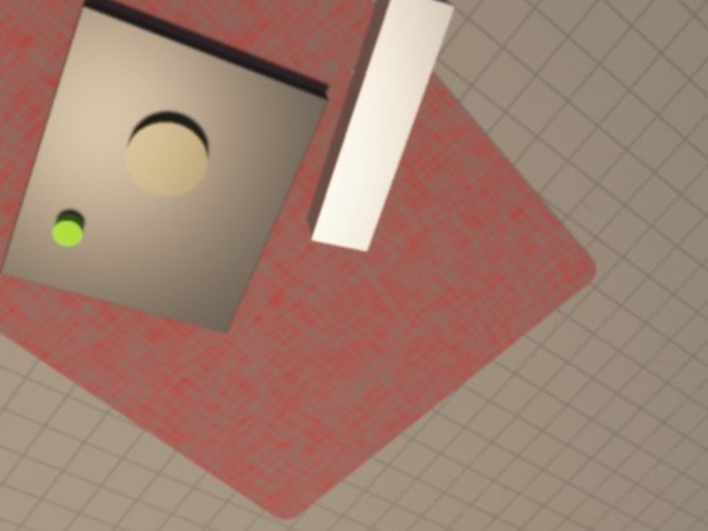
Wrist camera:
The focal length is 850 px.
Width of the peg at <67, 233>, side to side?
Around 12 mm
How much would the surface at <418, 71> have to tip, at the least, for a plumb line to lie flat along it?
Around 90 deg
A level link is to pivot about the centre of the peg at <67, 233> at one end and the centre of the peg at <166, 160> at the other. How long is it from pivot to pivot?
Around 56 mm
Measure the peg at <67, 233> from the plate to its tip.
Around 7 mm
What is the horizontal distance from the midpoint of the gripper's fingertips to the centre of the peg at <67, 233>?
Around 120 mm
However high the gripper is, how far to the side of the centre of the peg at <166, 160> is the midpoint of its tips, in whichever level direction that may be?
Around 64 mm
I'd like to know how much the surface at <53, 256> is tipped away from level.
Around 0 deg
